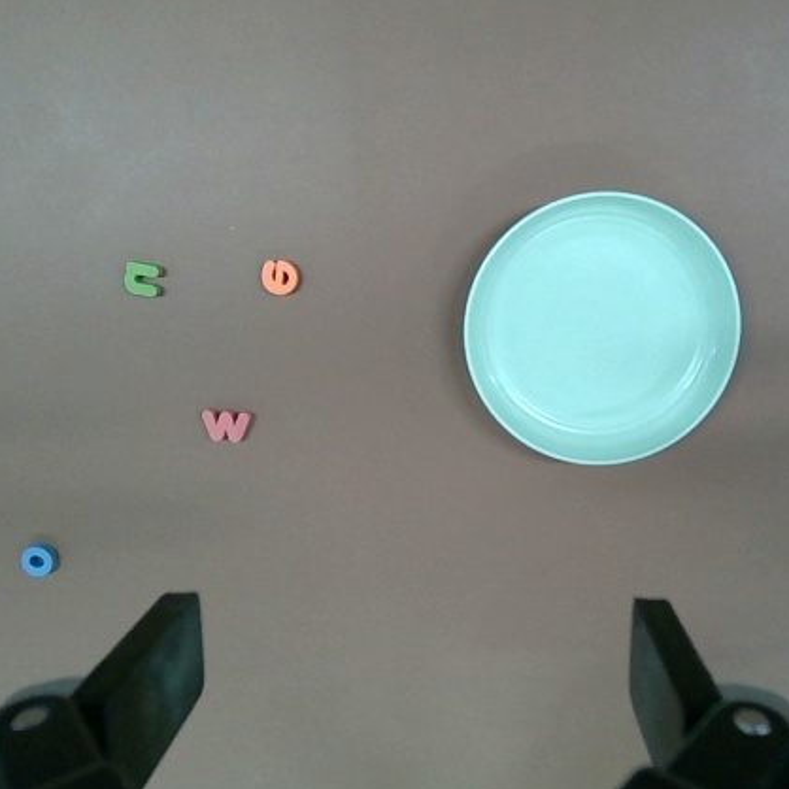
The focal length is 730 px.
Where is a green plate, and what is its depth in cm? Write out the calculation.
Pixel: (604, 327)
Opposite edges: (463, 328), (740, 328)
Size in the image = 740 - 463 = 277 px
Actual size ~ 19.8 cm
Distance = focal length * actual size / size in the image = 730 * 19.8 / 277 = 52.2 cm
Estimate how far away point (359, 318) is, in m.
0.55
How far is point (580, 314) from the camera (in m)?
0.54
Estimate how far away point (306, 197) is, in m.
0.53
